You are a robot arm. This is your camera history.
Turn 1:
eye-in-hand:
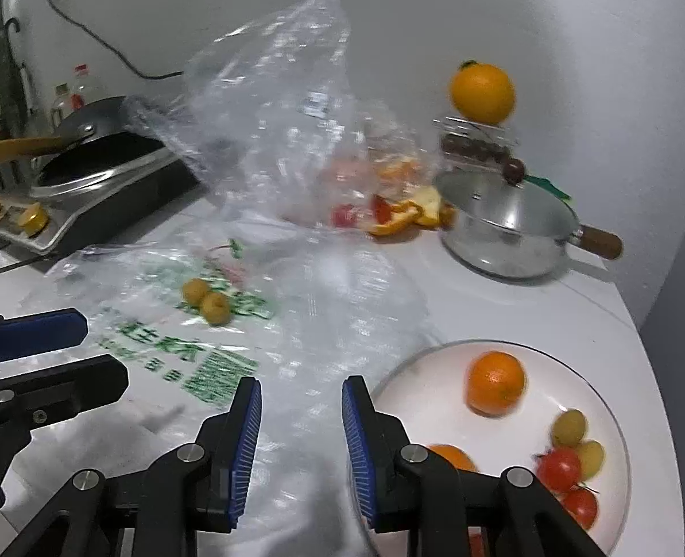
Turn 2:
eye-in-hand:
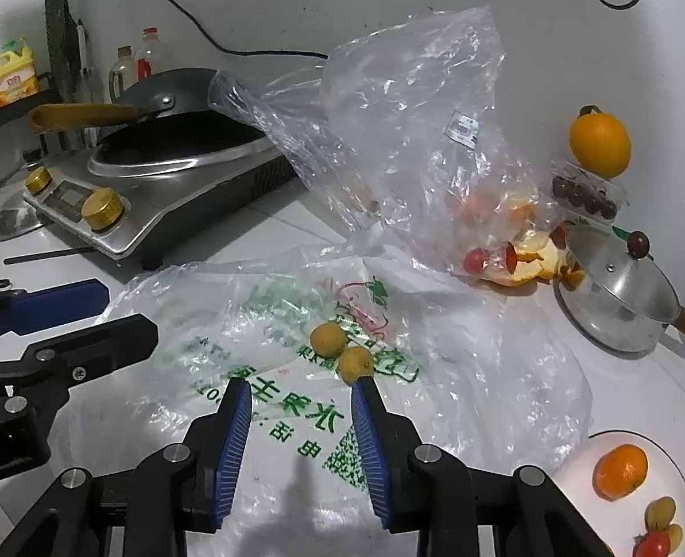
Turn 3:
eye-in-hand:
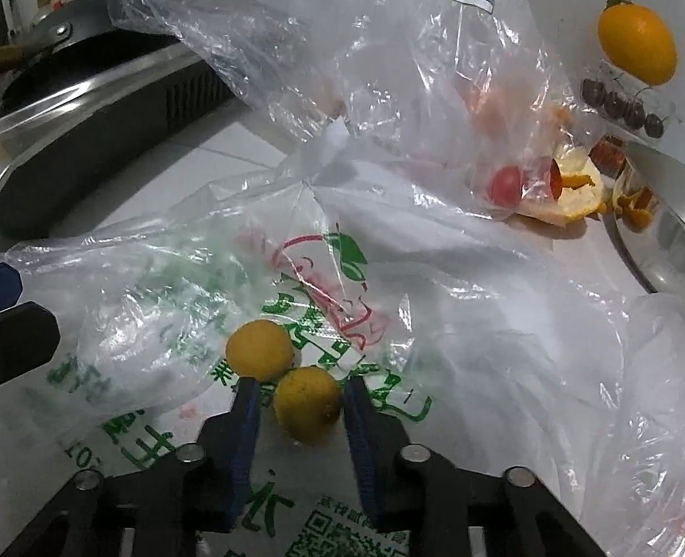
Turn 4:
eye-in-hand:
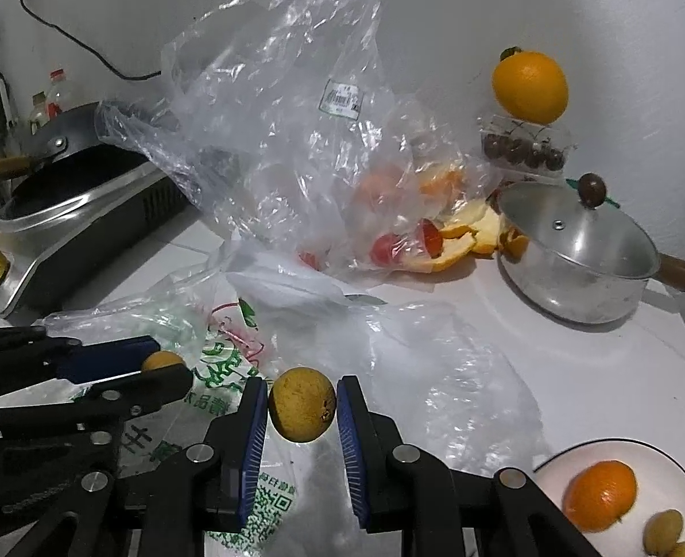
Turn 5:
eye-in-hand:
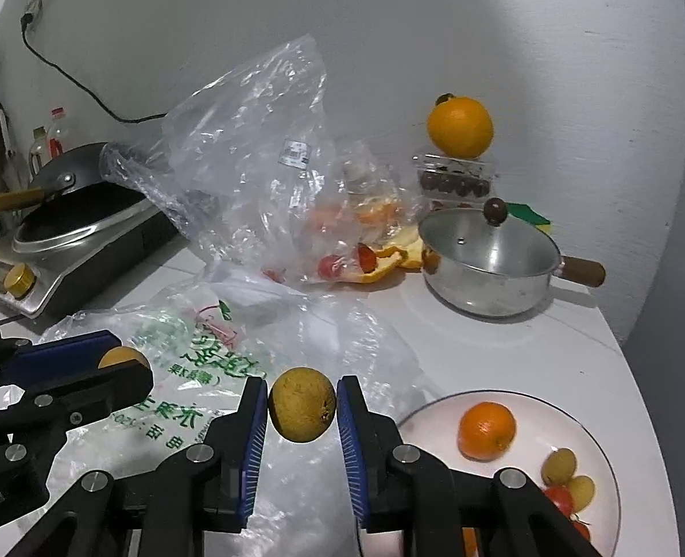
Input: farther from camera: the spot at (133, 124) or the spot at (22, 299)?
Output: spot at (133, 124)
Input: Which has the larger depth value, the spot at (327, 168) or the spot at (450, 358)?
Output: spot at (327, 168)
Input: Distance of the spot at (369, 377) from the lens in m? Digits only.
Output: 0.222
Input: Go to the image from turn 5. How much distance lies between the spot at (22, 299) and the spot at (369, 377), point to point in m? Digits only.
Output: 0.374
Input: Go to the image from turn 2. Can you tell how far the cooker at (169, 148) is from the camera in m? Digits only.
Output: 0.359
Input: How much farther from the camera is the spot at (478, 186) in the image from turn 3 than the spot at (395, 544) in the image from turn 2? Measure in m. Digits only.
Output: 0.044
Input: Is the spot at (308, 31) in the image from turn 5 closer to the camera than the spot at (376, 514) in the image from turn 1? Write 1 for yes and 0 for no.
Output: 0
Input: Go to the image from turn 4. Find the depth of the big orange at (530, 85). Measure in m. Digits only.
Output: 0.314
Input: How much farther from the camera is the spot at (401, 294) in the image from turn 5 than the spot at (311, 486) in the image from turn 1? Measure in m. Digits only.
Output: 0.223
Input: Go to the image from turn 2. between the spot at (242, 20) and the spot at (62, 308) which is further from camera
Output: spot at (242, 20)
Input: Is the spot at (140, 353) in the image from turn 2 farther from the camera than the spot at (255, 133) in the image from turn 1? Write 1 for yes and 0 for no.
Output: 0
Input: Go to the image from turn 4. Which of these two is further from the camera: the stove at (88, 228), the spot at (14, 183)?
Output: spot at (14, 183)
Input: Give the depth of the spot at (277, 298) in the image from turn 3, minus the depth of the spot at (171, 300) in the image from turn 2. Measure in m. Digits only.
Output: -0.102
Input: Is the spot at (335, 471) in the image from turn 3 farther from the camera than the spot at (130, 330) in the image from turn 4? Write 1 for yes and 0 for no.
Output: 0
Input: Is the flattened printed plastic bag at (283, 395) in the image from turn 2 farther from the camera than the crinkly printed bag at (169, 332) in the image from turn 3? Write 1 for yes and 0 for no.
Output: 1
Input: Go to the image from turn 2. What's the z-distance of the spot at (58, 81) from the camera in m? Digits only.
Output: 0.673
